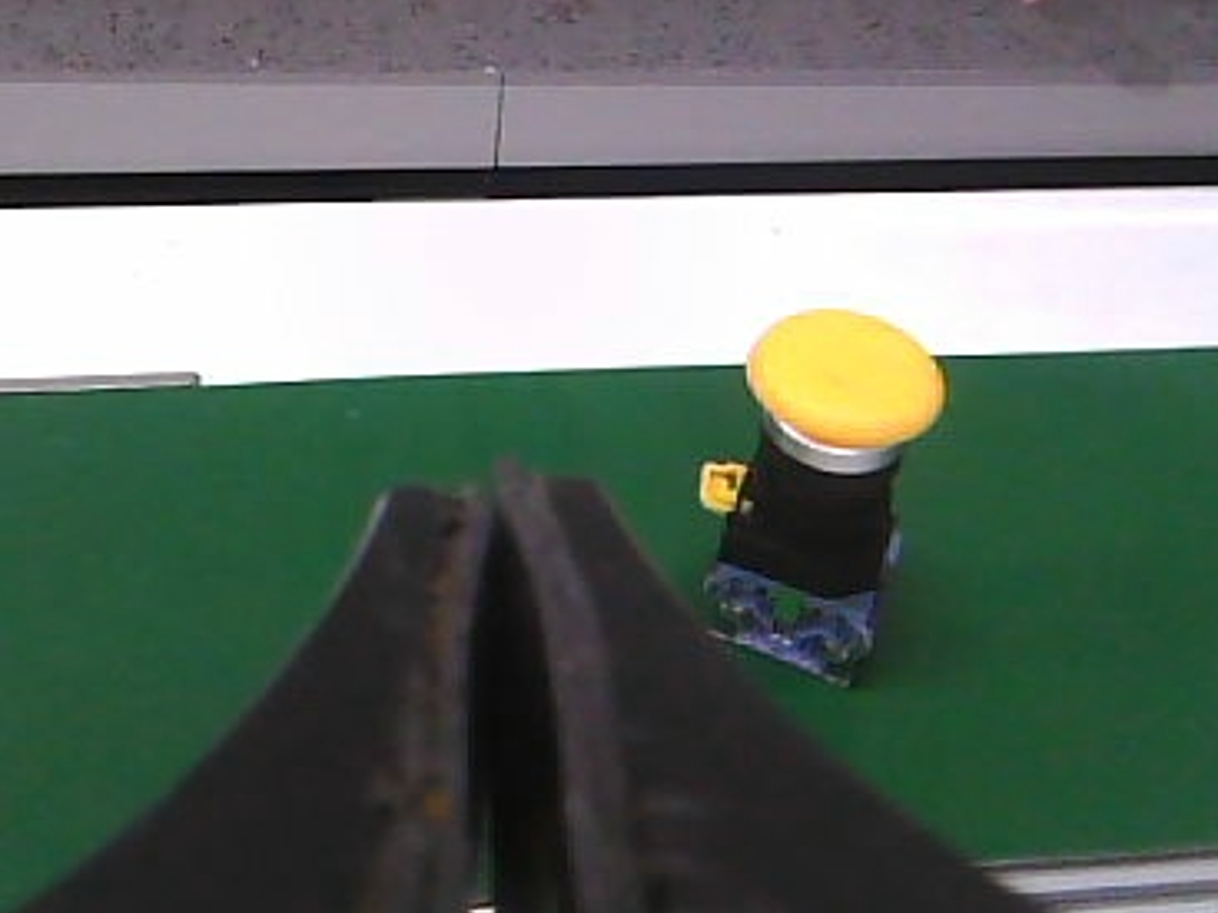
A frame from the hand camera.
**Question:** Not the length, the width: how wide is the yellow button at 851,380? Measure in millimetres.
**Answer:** I'd estimate 39 millimetres.

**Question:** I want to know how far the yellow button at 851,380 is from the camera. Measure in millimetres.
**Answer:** 330 millimetres from the camera.

